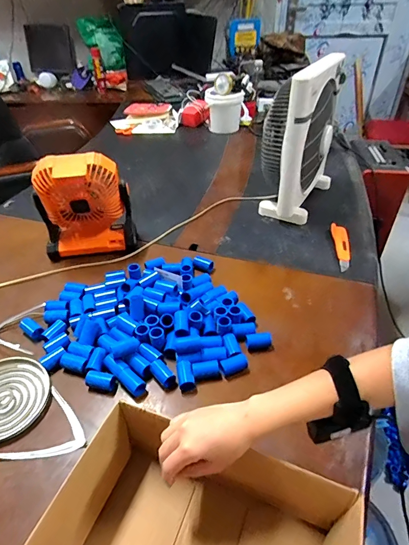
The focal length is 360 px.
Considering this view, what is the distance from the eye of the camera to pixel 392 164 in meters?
1.31

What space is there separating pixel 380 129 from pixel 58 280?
8.200 feet

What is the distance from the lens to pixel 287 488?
40.6cm

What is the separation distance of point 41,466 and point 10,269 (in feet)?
1.69

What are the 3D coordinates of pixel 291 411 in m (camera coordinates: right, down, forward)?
(0.092, 0.149, 0.379)

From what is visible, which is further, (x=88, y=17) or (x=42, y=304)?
(x=88, y=17)

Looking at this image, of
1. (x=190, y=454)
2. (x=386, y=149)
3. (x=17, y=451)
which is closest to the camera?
(x=190, y=454)

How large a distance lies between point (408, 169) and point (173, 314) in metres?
1.06

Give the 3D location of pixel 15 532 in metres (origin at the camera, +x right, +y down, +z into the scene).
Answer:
(-0.244, 0.334, 0.452)

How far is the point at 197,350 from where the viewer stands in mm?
625

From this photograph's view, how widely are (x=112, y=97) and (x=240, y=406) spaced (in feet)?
8.61

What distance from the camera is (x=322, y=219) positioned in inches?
39.91

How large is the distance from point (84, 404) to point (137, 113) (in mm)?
1537

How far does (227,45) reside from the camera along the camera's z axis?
2164mm

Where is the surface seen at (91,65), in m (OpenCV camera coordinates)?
(-0.752, -1.377, 2.384)

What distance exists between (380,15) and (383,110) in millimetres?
625

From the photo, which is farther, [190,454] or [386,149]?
[386,149]

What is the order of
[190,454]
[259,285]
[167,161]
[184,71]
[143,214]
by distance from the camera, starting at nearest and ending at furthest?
[190,454], [259,285], [143,214], [167,161], [184,71]

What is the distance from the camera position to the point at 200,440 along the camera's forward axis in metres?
0.37

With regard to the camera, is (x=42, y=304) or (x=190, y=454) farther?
(x=42, y=304)

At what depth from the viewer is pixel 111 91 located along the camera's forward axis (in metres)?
2.47

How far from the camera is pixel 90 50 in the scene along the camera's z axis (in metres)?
2.30

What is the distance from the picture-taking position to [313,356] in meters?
0.70
